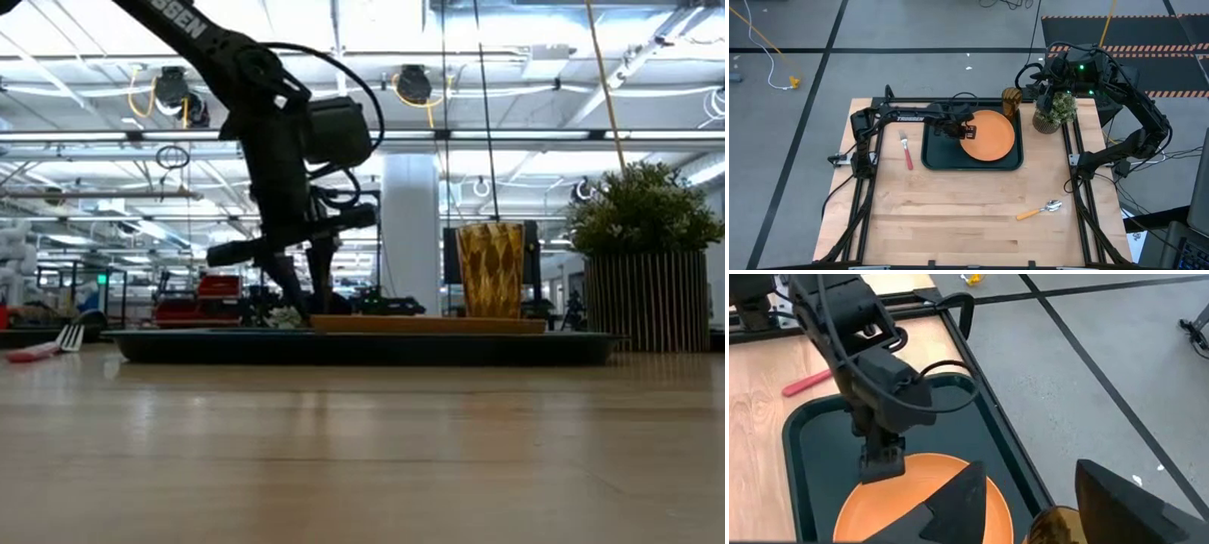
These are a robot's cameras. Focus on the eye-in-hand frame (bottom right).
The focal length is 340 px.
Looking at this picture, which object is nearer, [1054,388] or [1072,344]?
[1054,388]

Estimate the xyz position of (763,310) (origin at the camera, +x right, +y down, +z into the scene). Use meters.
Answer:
(-0.386, -0.187, 0.671)

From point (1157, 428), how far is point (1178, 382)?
503 mm

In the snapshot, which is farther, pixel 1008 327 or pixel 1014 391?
pixel 1008 327

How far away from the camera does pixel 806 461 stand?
1.841ft

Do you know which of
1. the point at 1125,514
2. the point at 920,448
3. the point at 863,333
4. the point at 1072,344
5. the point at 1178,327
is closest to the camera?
the point at 1125,514

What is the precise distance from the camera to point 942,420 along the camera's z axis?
0.64 m

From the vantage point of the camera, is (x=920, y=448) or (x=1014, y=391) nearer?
(x=920, y=448)

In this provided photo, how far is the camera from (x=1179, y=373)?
222.1 centimetres

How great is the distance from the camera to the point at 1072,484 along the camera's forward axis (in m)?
1.59

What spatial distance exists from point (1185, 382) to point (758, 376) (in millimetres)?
2400

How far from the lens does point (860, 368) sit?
1.156 ft

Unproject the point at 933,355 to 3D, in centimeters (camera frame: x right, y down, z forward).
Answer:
(-7.5, -11.5, 74.2)

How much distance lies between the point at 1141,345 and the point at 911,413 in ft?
8.01

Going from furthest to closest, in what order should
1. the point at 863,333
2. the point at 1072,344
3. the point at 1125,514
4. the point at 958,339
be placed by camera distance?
the point at 1072,344 → the point at 958,339 → the point at 863,333 → the point at 1125,514

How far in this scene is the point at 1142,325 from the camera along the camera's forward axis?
2.51m

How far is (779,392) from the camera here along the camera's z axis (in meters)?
0.64

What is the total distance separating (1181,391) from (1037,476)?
2016 millimetres

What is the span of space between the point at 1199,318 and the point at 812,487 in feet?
9.87

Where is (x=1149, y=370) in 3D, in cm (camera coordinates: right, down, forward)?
(123.5, -26.3, 220.0)

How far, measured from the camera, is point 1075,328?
235.9 centimetres

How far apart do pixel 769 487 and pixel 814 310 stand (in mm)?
328

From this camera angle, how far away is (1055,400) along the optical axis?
1912 mm
